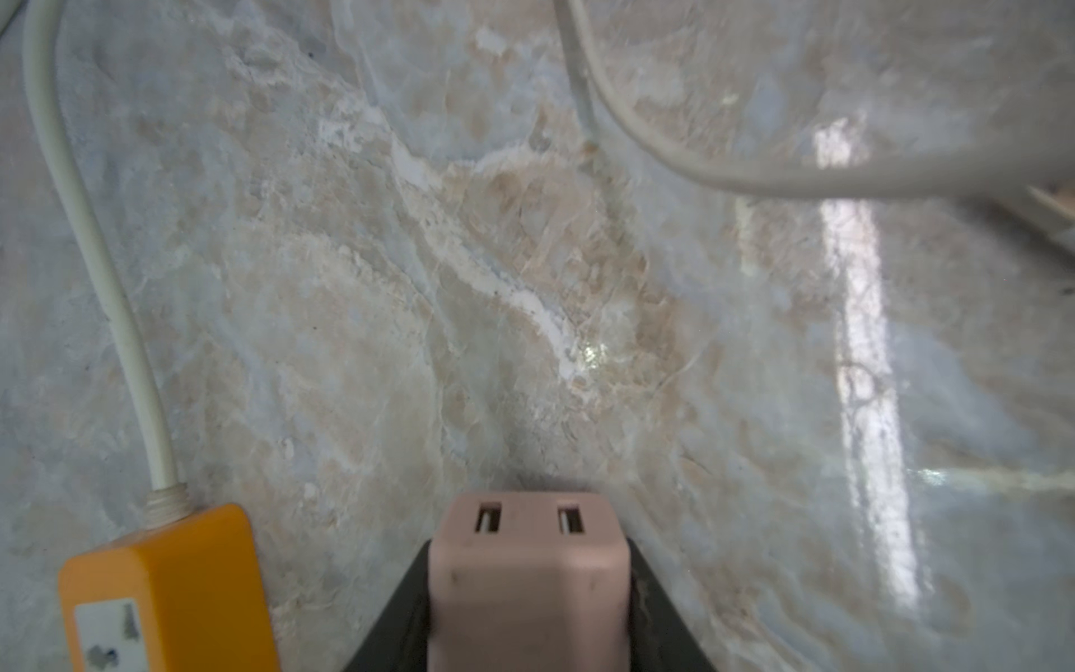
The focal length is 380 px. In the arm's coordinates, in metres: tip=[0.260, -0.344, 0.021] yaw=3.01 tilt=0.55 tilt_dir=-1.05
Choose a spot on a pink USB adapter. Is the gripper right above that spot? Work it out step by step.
Pink USB adapter: at (526, 559)
Spot straight below the gripper: (530, 555)
Offset right in the picture: about 0.007 m
Offset up in the picture: about 0.012 m
Picture right, in the arm's axes = (cos(yaw), sin(yaw)) = (cos(3.01), sin(3.01)) = (-0.991, 0.131)
Picture up, in the arm's axes = (-sin(yaw), cos(yaw)) = (-0.131, -0.991)
Move = offset right * picture right + offset up * picture up = 0.007 * (-0.991, 0.131) + 0.012 * (-0.131, -0.991) = (-0.009, -0.011) m
New position = tip + move = (0.260, -0.344) + (-0.009, -0.011) = (0.251, -0.355) m
Length of the move = sqrt((-0.009)^2 + (-0.011)^2) = 0.014 m
Lined up (within 0.02 m)? 0.014 < 0.02, so yes
